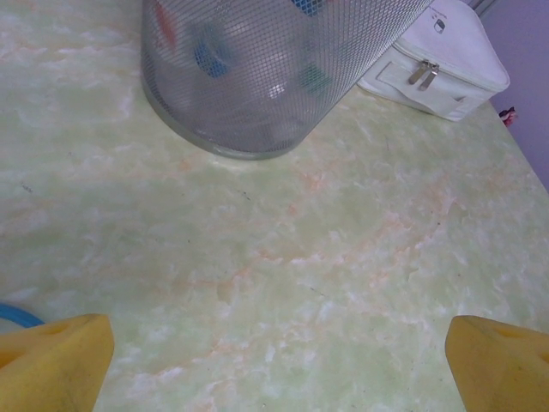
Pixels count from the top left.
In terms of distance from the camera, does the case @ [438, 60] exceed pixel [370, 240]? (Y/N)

Y.

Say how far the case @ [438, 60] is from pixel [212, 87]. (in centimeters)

35.8cm.

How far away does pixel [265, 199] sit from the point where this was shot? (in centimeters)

35.9cm.

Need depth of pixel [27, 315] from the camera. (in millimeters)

229mm.

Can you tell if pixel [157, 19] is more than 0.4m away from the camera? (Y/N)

N.

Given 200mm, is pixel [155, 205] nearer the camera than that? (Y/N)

N.

